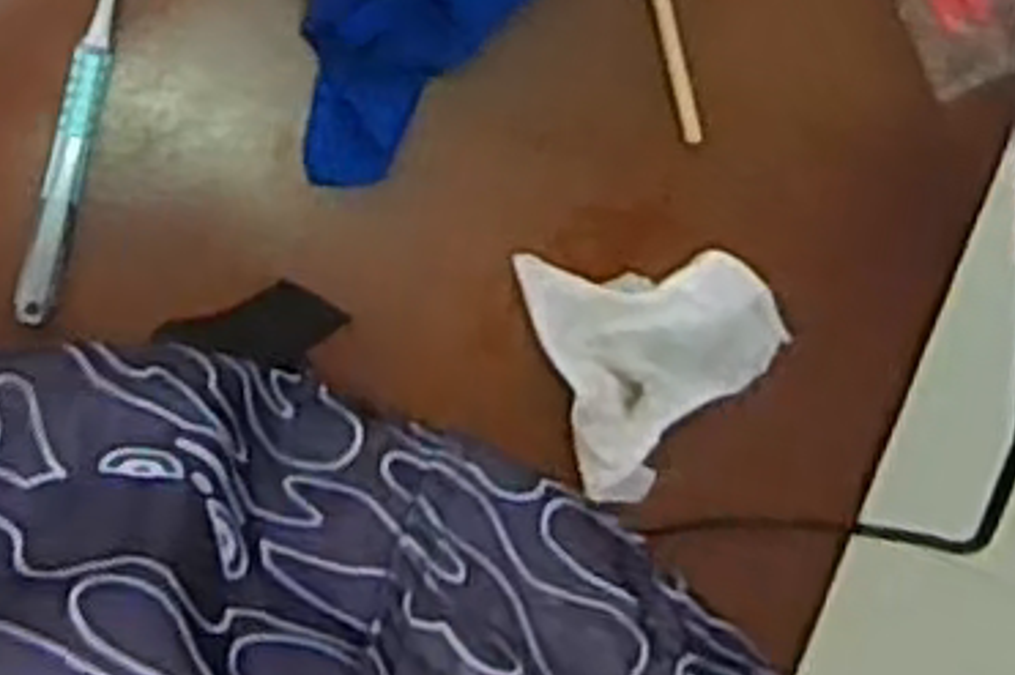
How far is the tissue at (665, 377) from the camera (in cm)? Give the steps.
Opposite edges: (532, 333), (789, 333)
Physical size ≈ 10.7 cm
Size in the image = 789 - 532 = 257 px
Focal length ≈ 1610 px
Depth = focal length · physical size / size in the image = 1610 · 10.7 / 257 = 67.0 cm
